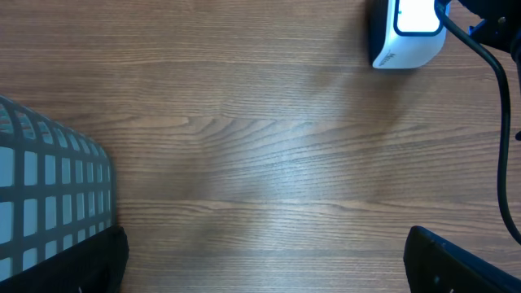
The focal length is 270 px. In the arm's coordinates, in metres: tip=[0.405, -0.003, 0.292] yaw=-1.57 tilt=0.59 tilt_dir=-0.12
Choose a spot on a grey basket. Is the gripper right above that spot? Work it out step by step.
Grey basket: at (57, 170)
Where the gripper would land: (244, 197)
Offset right in the picture ≈ -0.168 m
Offset up in the picture ≈ 0.030 m
Picture right, in the arm's axes = (cos(yaw), sin(yaw)) = (cos(-1.57), sin(-1.57)) = (0.001, -1.000)
Picture up, in the arm's axes = (-sin(yaw), cos(yaw)) = (1.000, 0.001)
Move = offset right * picture right + offset up * picture up = -0.168 * (0.001, -1.000) + 0.030 * (1.000, 0.001) = (0.030, 0.168) m
Goal = tip + move = (0.405, -0.003) + (0.030, 0.168) = (0.435, 0.165) m
Distance to move = sqrt(0.030^2 + 0.168^2) = 0.171 m
Lined up (within 0.02 m)? 0.171 >= 0.02, so no
